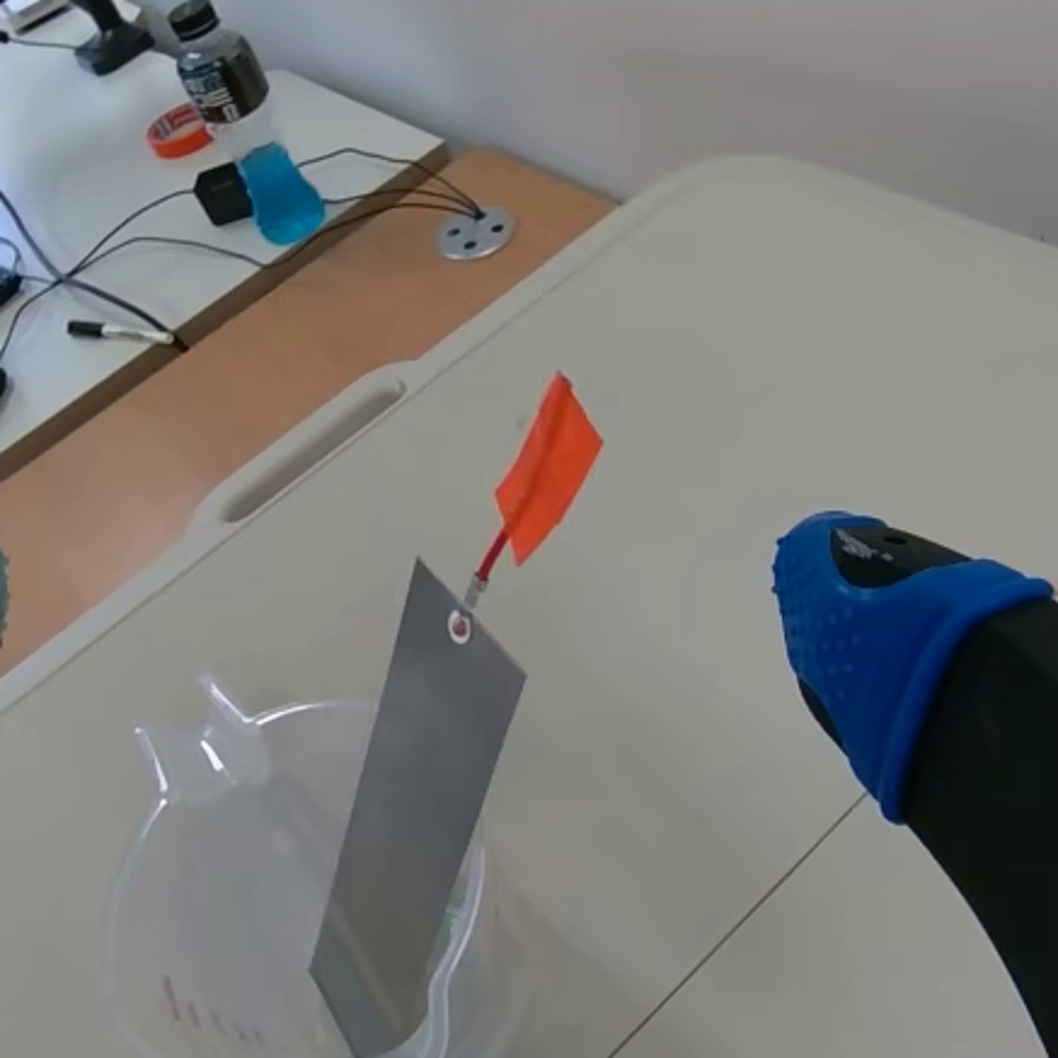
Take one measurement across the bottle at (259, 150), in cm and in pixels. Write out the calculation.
Physical size ≈ 22.6 cm
Edge pixels: (186, 4), (303, 238)
Apparent size = √((303 - 186)² + (238 - 4)²) = 262 px
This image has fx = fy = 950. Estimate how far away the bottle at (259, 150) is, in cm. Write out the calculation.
Distance from the camera = focal length · physical size / apparent size = 950 · 22.6 / 262 = 81.9 cm
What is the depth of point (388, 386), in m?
0.46
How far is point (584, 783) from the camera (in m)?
0.31
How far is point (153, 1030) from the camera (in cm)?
21.1
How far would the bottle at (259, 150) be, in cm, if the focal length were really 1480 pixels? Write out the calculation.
Distance from the camera = focal length · physical size / apparent size = 1480 · 22.6 / 262 = 127.7 cm
